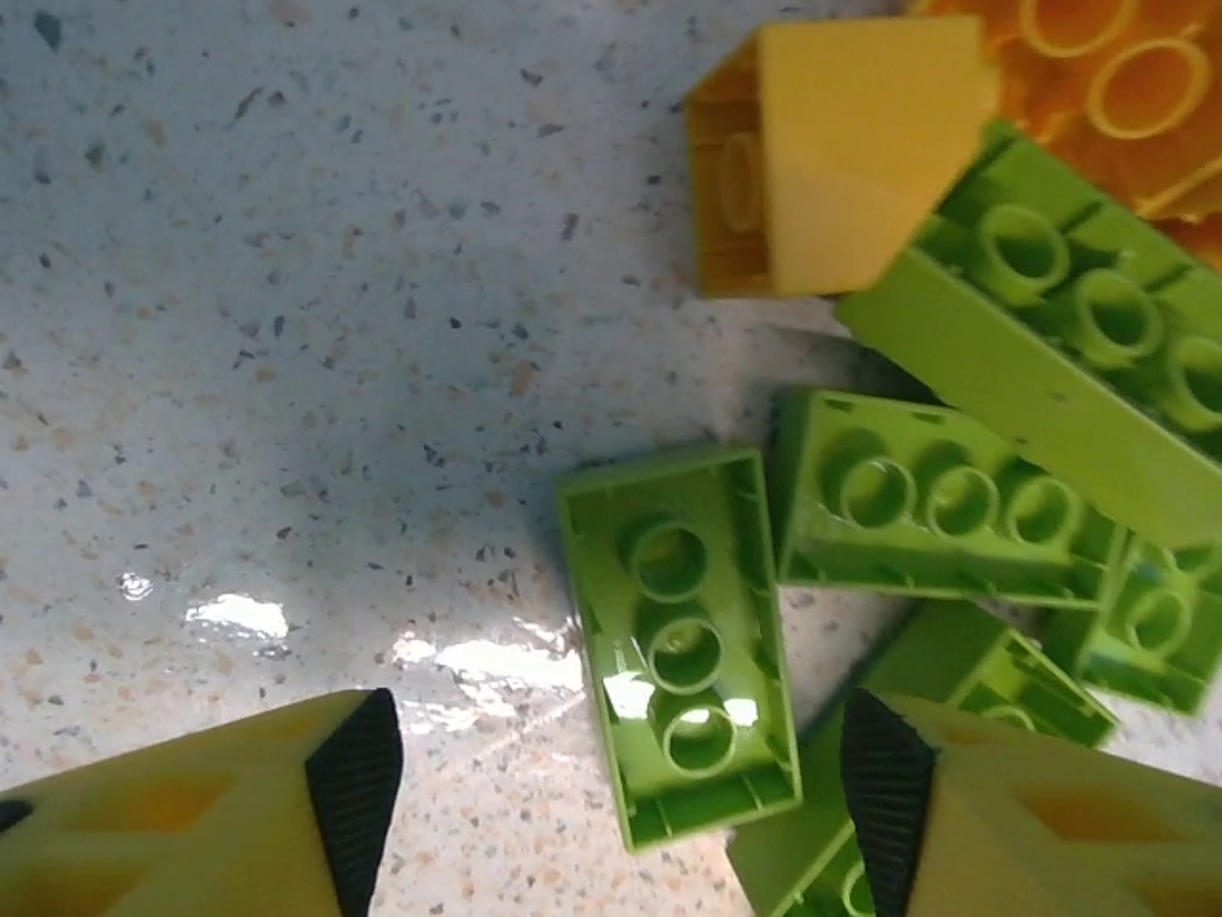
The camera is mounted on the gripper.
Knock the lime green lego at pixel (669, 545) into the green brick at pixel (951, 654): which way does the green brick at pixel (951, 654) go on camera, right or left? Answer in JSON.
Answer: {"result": "right"}
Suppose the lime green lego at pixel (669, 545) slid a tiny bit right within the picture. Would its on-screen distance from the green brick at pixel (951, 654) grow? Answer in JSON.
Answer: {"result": "no"}
